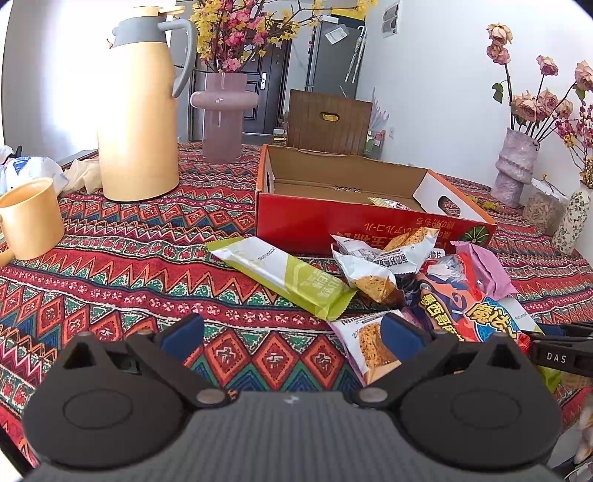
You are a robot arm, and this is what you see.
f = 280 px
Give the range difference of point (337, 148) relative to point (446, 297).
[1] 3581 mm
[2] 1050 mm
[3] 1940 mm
2
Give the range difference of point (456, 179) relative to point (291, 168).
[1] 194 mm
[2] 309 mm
2
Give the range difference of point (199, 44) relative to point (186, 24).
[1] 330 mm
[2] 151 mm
2
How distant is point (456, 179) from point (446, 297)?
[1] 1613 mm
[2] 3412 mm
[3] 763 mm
3
